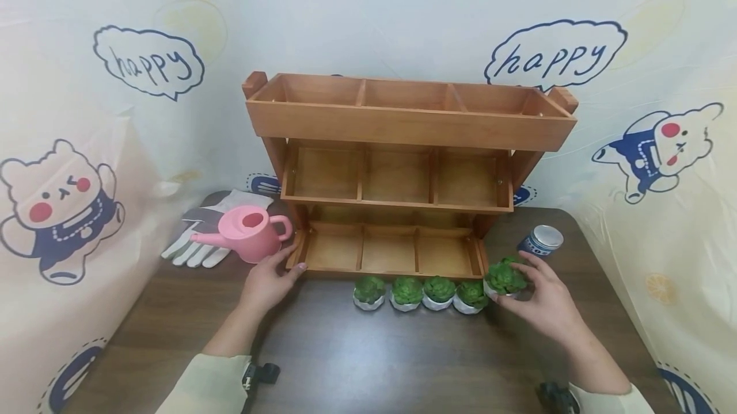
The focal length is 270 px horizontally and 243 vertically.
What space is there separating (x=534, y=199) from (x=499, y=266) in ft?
1.082

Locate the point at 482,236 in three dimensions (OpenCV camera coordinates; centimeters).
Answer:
(23.7, 7.7, 61.9)

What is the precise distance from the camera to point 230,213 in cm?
56.3

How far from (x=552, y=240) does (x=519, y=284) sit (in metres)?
0.175

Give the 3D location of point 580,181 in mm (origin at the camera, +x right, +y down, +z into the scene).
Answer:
(498, -67, 669)

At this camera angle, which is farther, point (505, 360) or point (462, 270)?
point (462, 270)

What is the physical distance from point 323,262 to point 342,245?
0.224ft

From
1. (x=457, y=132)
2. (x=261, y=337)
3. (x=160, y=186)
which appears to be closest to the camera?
(x=457, y=132)

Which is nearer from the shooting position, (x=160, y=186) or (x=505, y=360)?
(x=505, y=360)

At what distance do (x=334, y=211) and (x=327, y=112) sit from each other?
0.424 m

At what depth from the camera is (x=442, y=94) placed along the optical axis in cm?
42.0

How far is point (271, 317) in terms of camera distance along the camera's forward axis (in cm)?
53.9

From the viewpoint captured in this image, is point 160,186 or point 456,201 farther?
point 160,186

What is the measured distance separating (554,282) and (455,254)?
22.6 centimetres

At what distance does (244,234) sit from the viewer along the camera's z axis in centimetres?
53.2

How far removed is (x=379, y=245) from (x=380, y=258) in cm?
4.7

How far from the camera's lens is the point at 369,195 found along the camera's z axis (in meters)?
0.508

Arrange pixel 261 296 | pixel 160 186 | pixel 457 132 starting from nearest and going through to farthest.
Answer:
pixel 457 132, pixel 261 296, pixel 160 186

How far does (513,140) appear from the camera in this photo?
336mm

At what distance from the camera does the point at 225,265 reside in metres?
0.619

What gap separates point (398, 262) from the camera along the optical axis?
0.624 m

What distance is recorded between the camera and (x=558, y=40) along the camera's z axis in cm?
38.3

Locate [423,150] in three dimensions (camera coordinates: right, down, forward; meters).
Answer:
(0.084, -0.117, 0.513)
